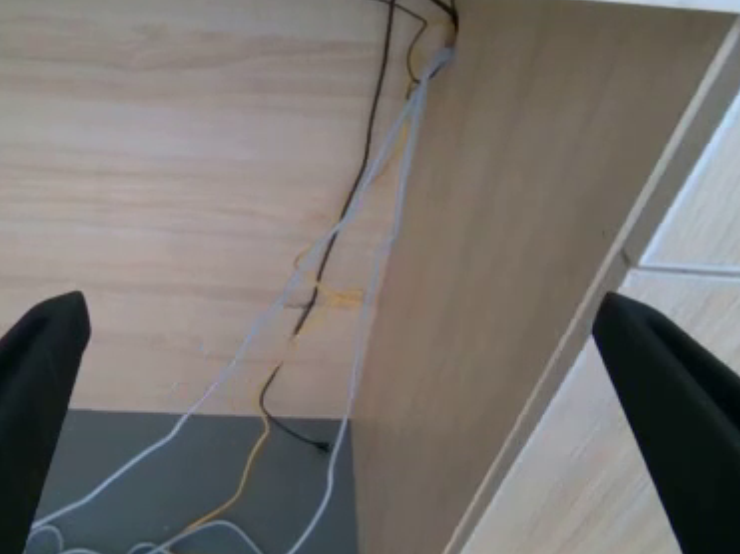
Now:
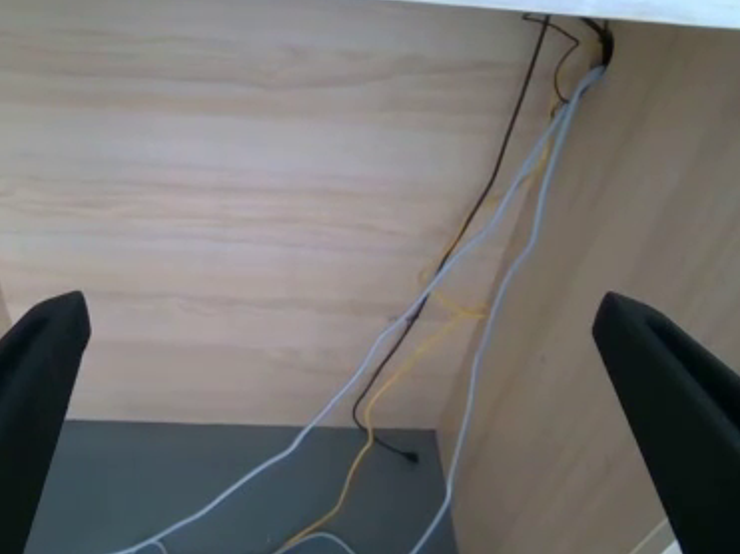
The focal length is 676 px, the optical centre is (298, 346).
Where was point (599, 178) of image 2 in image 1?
[445, 159]
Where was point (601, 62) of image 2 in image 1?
[450, 43]
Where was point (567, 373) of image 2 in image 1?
[422, 358]
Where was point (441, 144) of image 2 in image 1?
[309, 127]
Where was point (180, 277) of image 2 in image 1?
[69, 262]
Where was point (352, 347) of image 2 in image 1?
[251, 335]
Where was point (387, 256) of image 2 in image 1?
[272, 242]
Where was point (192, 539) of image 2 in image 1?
[86, 524]
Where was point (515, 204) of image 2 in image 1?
[391, 189]
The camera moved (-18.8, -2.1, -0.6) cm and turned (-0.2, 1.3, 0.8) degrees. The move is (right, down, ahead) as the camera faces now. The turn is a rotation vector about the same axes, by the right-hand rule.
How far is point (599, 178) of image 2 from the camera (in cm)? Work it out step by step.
Match in image 1: (445, 159)
Lens distortion: small
Corrected for the turn = (445, 159) rotated by (0.2, -1.3, -0.8) degrees = (427, 155)
Disparity in x = 427 − 599 = -172 px
Pixels from centre = 427 − 298 = 129 px
Depth = (focal length × move right − pixels from centre × move ahead) / disparity = (676 × (-18.8) − 129 × (-0.6)) / (-172) = (-12708.8 − (-77.4)) / (-172) = -12631.4 / (-172) = 73.4 cm
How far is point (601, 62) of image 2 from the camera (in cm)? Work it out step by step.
Match in image 1: (450, 43)
Lens distortion: small
Corrected for the turn = (450, 43) rotated by (0.2, -1.3, -0.8) degrees = (430, 40)
Disparity in x = 430 − 601 = -171 px
Pixels from centre = 430 − 298 = 132 px
Depth = (focal length × move right − pixels from centre × move ahead) / disparity = (676 × (-18.8) − 132 × (-0.6)) / (-171) = (-12708.8 − (-79.2)) / (-171) = -12629.6 / (-171) = 73.9 cm
